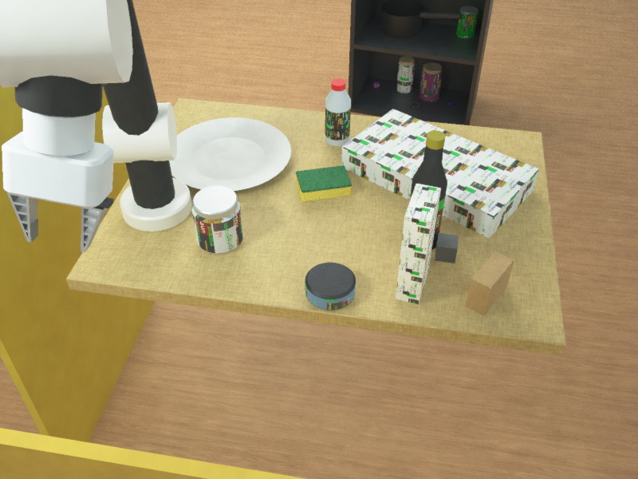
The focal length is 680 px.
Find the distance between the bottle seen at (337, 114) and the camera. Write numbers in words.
Five feet.

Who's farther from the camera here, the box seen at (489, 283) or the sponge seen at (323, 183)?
The sponge.

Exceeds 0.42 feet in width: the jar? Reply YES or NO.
NO.

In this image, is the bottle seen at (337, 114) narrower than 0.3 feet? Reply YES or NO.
YES.

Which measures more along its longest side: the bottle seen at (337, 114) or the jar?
The bottle.

